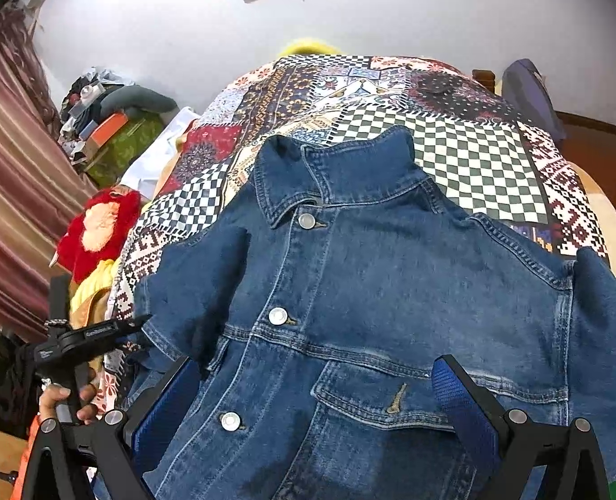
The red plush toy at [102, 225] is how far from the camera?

Approximately 563 mm

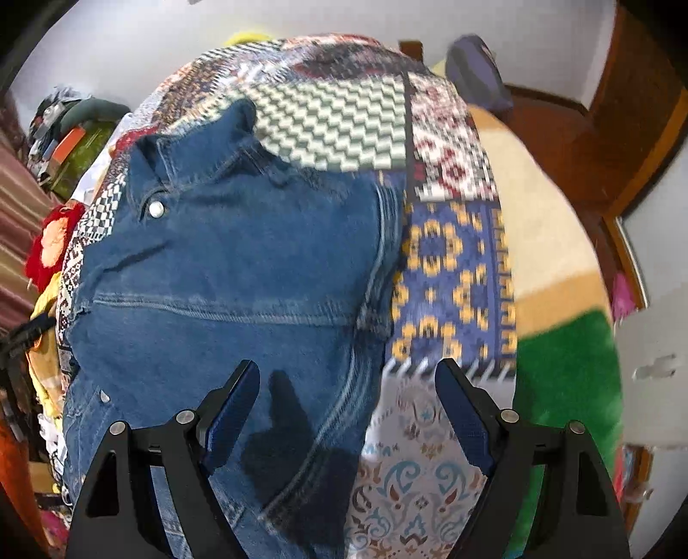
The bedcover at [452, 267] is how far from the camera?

Approximately 168 mm

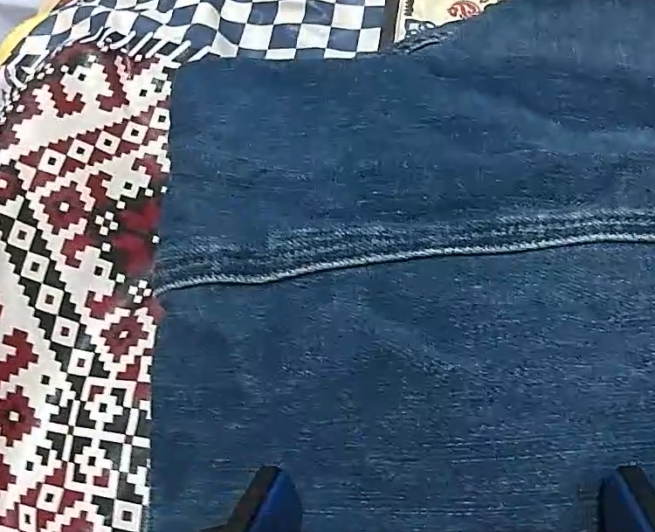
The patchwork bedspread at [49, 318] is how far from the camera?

Approximately 189 mm

